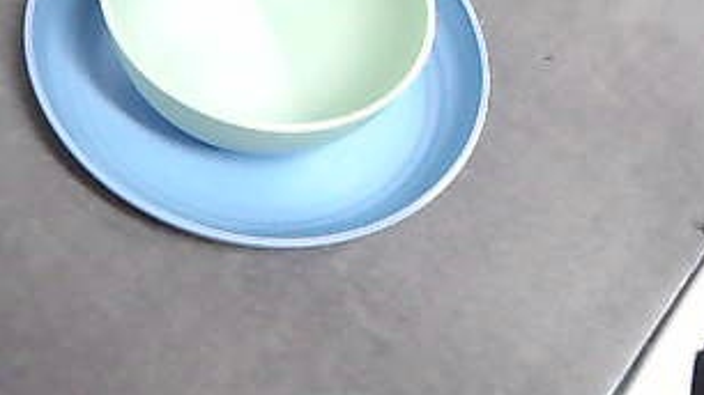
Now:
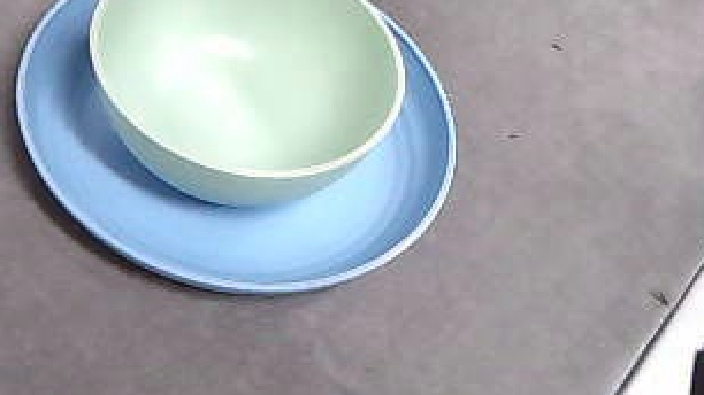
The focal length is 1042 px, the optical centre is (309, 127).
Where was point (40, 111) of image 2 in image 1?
[50, 57]
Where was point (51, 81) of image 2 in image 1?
[61, 24]
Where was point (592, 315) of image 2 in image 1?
[631, 249]
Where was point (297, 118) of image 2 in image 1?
[321, 49]
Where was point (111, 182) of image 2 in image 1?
[128, 129]
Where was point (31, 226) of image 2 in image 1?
[47, 180]
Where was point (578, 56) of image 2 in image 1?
out of view
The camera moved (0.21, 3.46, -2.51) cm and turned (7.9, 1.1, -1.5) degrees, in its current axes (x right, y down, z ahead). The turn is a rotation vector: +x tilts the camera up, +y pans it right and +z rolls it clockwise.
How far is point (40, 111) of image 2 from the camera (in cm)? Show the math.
In image 1: (50, 57)
Lens distortion: small
Corrected for the turn = (50, 57) rotated by (-7.9, -1.1, 1.5) degrees = (29, 194)
Parallax in y = 194 - 111 = 83 px
Pixels from centre = 194 - 127 = 67 px
Depth = (focal length · move down - pixels from centre · move ahead) / parallax = (1042 · 3.46 - 67 · (-2.51)) / 83 = (3605.32 - (-168.17)) / 83 = 3773.49 / 83 = 45.5 cm
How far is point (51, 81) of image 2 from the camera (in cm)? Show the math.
In image 1: (61, 24)
Lens distortion: small
Corrected for the turn = (61, 24) rotated by (-7.9, -1.1, 1.5) degrees = (42, 161)
Parallax in y = 161 - 81 = 80 px
Pixels from centre = 161 - 127 = 34 px
Depth = (focal length · move down - pixels from centre · move ahead) / parallax = (1042 · 3.46 - 34 · (-2.51)) / 80 = (3605.32 - (-85.34)) / 80 = 3690.66 / 80 = 46.1 cm
